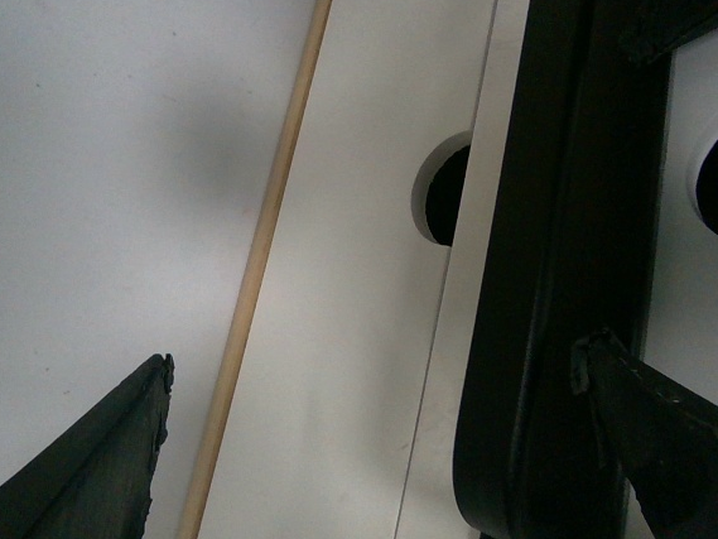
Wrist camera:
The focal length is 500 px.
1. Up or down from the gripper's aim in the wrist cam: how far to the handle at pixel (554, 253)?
1.9 centimetres up
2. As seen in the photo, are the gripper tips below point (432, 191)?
Yes
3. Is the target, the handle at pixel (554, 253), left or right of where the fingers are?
Right
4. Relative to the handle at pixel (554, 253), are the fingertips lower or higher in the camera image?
Lower
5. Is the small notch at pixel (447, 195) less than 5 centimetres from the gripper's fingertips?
No
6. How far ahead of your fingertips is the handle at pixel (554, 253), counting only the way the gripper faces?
0.9 centimetres
